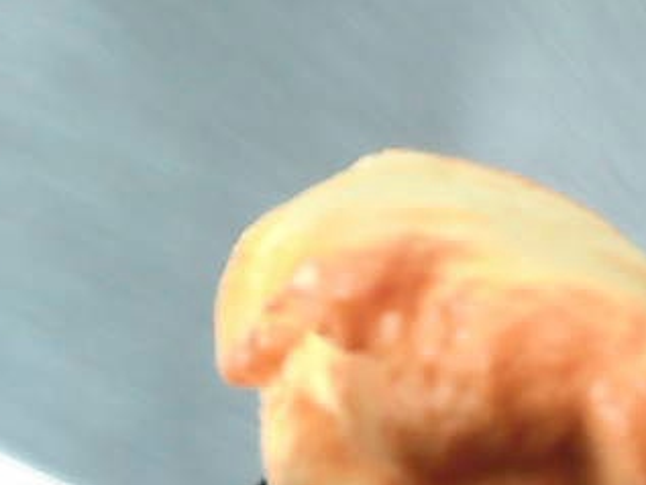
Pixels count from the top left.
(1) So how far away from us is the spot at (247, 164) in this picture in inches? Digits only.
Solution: 12.7
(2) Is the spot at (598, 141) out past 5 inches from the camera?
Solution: yes
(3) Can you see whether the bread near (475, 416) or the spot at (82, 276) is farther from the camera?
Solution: spot at (82, 276)
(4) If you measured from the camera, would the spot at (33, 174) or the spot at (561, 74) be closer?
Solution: spot at (561, 74)
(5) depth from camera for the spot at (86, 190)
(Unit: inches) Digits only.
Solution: 14.0
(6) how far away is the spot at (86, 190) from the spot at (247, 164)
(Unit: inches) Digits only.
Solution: 2.7
